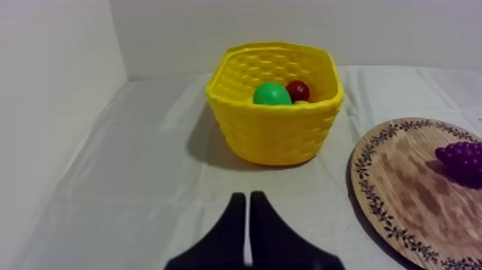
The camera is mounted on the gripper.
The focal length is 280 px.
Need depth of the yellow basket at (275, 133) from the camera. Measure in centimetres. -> 35.2cm
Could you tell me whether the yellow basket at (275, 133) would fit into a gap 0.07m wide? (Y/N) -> N
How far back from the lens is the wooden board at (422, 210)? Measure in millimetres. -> 295mm
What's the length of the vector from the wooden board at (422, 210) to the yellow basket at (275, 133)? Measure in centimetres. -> 22.5cm
